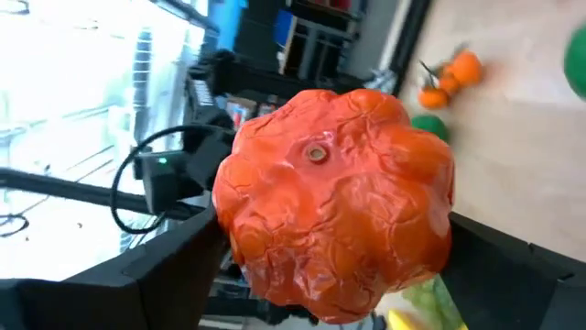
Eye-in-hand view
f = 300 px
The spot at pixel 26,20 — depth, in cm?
About 231 centimetres
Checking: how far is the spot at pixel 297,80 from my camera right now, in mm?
About 654 millimetres
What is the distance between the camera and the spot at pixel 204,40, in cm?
About 438 centimetres
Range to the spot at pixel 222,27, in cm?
About 430 centimetres
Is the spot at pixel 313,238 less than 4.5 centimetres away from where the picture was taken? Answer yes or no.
No
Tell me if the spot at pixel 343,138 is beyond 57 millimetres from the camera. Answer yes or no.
Yes
